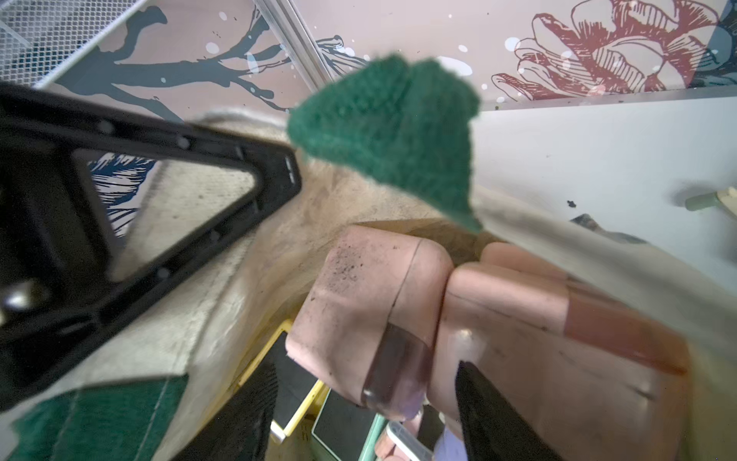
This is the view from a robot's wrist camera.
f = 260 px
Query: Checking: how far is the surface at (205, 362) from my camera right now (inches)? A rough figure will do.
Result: About 4 inches.
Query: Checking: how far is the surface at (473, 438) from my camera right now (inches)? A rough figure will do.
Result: About 3 inches.
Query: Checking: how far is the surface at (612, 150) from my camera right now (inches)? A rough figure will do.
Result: About 12 inches.
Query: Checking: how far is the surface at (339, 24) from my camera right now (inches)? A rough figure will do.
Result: About 18 inches.
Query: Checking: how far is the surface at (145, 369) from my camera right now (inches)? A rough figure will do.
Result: About 3 inches.
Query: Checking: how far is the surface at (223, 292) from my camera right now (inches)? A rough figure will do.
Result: About 4 inches.
